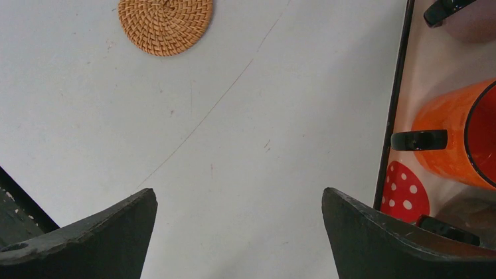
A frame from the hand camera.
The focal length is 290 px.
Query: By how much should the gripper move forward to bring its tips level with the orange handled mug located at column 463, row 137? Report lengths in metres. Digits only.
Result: 0.054
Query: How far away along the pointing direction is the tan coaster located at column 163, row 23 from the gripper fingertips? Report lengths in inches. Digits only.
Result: 8.4
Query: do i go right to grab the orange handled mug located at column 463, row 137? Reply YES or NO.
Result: YES
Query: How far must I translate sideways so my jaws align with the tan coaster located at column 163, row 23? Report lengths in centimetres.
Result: 7.8 left
